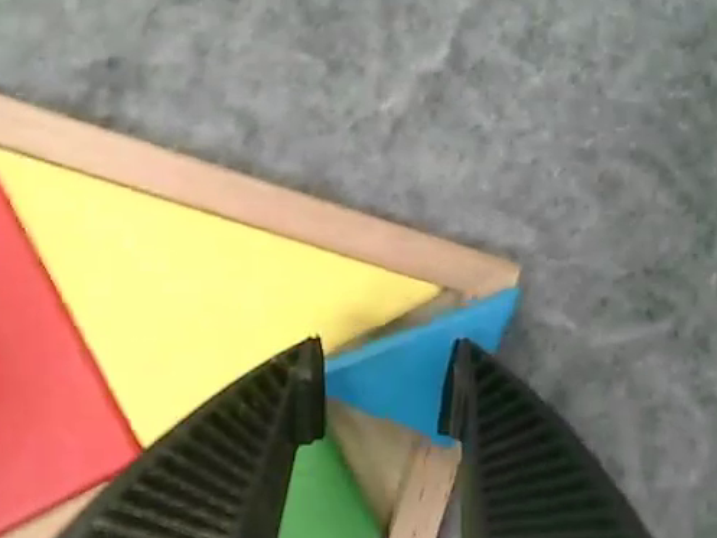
[request] Please tell me the depth of the surface at x=31, y=185 as seen from the camera. Answer in centimeters.
[reply] About 13.3 centimeters.
[request] Depth reading at the surface at x=227, y=365, in centimeters?
[reply] The camera is 13.6 centimeters from the surface at x=227, y=365.
[request] Which is farther out, the surface at x=322, y=103 or the surface at x=309, y=367?
[reply] The surface at x=322, y=103.
